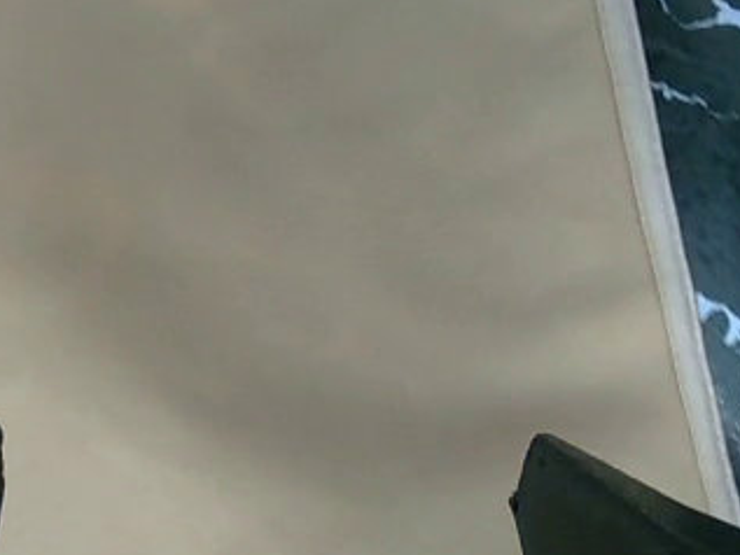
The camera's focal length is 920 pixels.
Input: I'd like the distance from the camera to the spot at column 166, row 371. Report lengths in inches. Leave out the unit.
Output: 9.0
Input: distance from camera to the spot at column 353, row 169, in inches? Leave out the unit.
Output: 8.4
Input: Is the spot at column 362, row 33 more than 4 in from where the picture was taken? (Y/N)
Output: Y.
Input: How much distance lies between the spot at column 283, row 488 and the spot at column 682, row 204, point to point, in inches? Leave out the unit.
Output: 4.6
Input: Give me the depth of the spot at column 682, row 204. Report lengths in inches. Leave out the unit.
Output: 8.3
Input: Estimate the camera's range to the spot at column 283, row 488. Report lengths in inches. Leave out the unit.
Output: 9.1
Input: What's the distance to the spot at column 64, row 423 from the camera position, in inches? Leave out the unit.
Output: 9.2
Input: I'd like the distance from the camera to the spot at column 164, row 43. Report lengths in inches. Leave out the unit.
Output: 8.3
